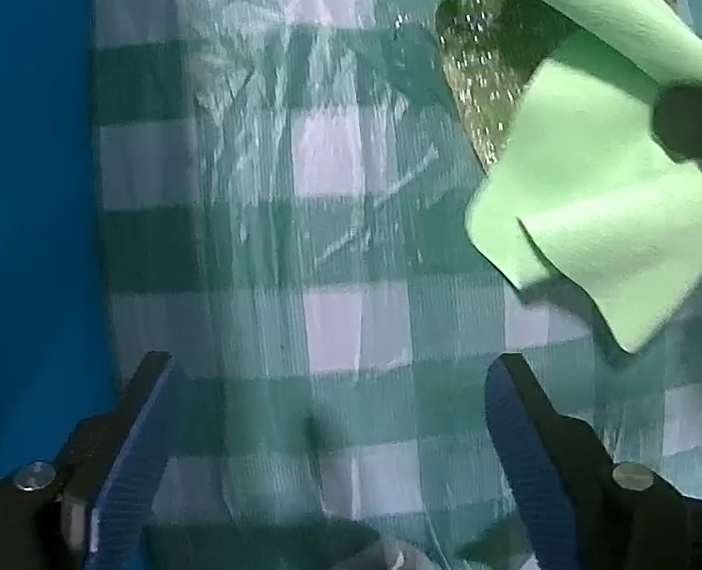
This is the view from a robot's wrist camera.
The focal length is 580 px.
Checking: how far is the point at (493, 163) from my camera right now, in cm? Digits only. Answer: 18.1
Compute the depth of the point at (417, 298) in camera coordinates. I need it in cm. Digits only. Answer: 19.8
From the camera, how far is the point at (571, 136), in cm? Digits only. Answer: 16.1
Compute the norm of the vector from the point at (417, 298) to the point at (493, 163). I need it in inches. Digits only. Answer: 2.1
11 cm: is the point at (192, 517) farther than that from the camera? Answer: Yes
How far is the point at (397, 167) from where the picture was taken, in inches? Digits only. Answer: 7.6
